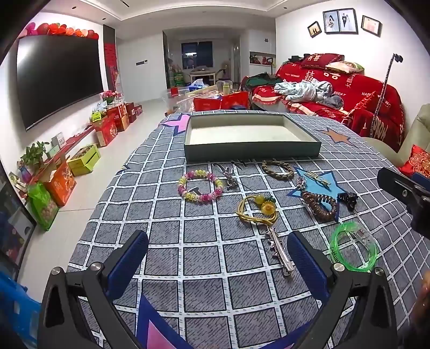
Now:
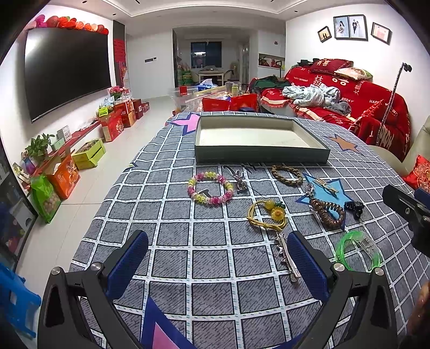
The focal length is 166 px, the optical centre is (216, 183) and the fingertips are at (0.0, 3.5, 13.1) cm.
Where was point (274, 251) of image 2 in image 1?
[265, 246]
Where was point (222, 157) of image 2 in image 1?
[212, 155]
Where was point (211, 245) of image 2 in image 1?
[201, 242]
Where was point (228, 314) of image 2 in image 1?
[220, 310]
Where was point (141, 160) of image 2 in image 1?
[133, 163]
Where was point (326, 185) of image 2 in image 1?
[318, 177]
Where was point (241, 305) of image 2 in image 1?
[233, 301]
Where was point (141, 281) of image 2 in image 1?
[134, 280]
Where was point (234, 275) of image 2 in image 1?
[225, 271]
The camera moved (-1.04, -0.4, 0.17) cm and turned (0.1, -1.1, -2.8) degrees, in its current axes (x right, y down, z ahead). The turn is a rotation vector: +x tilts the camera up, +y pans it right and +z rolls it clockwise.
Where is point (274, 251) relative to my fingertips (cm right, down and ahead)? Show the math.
Match in image 1: (265, 246)
Lens distortion: too large to triangulate
Estimated depth ≈ 16.7 cm
Right of the camera ≈ 6.4 cm
Down from the camera ≈ 7.6 cm
From the fingertips = (right, down, depth) - fingertips = (6.4, 7.6, 16.7) - (0.0, 3.5, 13.1) = (6.4, 4.1, 3.6) cm
Between the fingers? no
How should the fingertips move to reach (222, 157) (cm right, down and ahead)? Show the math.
Match in image 1: (212, 155)
Lens distortion: small
Without the rotation = (212, 155) rotated by (-0.1, 1.1, 2.8) degrees = (217, 155)
Disparity in x = 217 - 222 = -5 px, too small to triangulate
Estimated depth ≈ 30.5 cm
Right of the camera = (x - centre x) × depth / focal length = (222 - 216) × 30.5 / 166 = 1.1 cm
Down from the camera = (y - centre y) × depth / focal length = (157 - 183) × 30.5 / 166 = -4.8 cm
From the fingertips = (right, down, depth) - fingertips = (1.1, -4.8, 30.5) - (0.0, 3.5, 13.1) = (1.1, -8.3, 17.4) cm
Between the fingers? no
